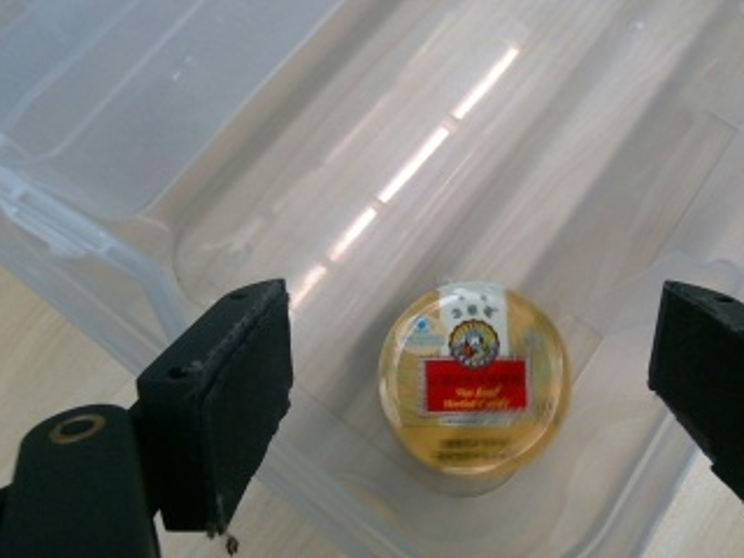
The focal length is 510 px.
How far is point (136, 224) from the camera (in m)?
0.22
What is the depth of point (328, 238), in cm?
22.1
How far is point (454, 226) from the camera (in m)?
0.22
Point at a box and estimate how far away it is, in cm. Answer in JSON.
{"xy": [577, 149], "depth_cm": 23.4}
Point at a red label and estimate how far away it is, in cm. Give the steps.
Pixel: (463, 389)
Edge pixels: (426, 385), (526, 385)
Apparent size = 526 − 426 = 100 px
Real size ≈ 3.6 cm
Distance = focal length × real size ÷ apparent size = 510 × 3.6 ÷ 100 = 18.4 cm
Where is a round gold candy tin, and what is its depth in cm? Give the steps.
Pixel: (473, 356)
Edge pixels: (474, 284), (474, 475)
Apparent size = 475 − 284 = 191 px
Real size ≈ 6.7 cm
Distance = focal length × real size ÷ apparent size = 510 × 6.7 ÷ 191 = 17.9 cm
